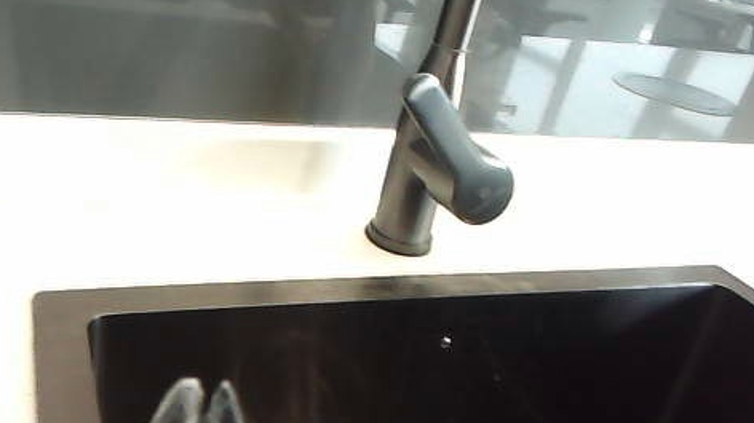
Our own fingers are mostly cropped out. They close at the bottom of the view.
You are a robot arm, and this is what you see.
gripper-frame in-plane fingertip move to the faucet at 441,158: Right by 9.8 cm, then down by 13.2 cm
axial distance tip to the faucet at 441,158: 27.8 cm
